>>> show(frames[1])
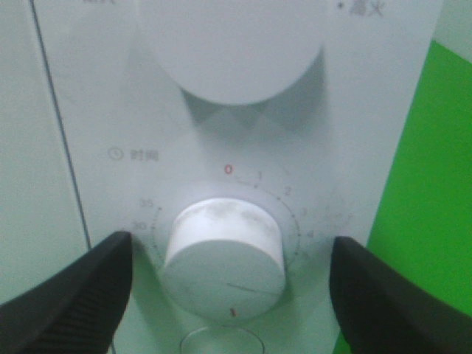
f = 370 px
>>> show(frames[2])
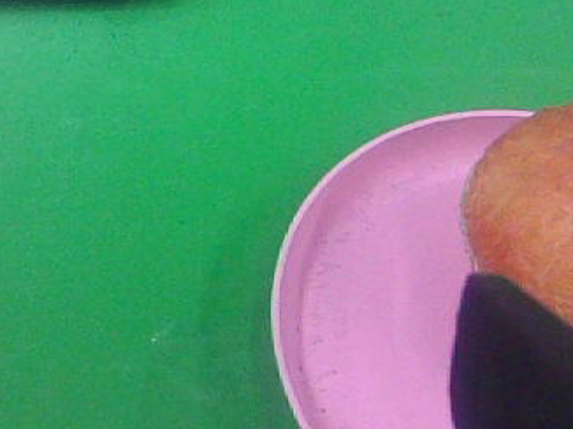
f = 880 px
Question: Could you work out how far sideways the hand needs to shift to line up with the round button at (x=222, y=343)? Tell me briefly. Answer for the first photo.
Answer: Should be 0.6 centimeters to the left.

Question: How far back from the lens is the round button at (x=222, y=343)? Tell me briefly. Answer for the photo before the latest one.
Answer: 15.1 centimeters from the camera.

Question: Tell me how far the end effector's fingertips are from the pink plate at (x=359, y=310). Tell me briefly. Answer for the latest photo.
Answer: 27.9 centimeters.

